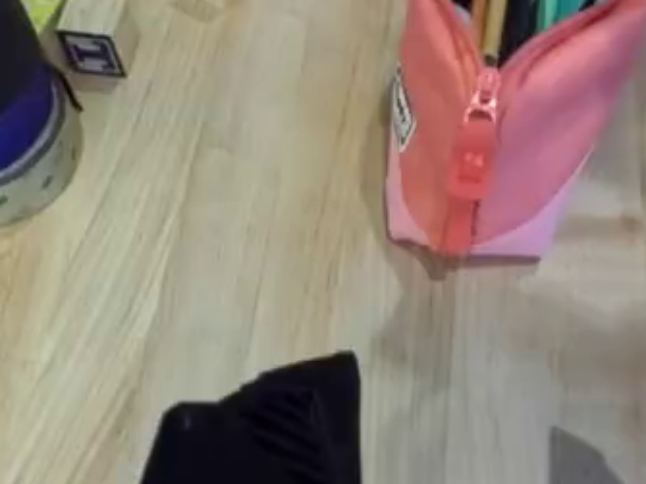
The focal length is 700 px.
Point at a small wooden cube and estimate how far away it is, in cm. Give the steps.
Pixel: (99, 35)
Endpoints: (59, 36), (138, 32)
Apparent span = sqrt((138 - 59)^2 + (36 - 32)^2) = 79 px
True span: about 4.1 cm
Distance from the camera = focal length * true span / apparent span = 700 * 4.1 / 79 = 36.3 cm
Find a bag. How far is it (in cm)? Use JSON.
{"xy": [498, 128], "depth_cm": 26.7}
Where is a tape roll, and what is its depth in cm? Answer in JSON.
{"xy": [0, 199], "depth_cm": 32.4}
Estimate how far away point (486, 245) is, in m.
0.315
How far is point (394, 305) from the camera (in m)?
0.327
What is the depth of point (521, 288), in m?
0.333
